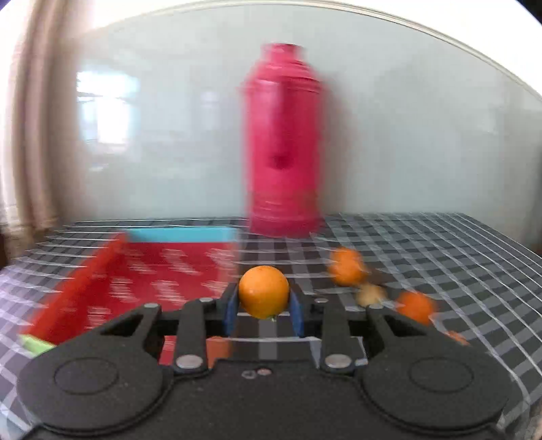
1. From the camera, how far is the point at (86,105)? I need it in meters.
By my estimate, the point at (86,105) is 0.483 meters from the camera.
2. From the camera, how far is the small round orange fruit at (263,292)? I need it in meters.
By my estimate, the small round orange fruit at (263,292) is 0.123 meters from the camera.
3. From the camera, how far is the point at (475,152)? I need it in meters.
By my estimate, the point at (475,152) is 0.538 meters from the camera.
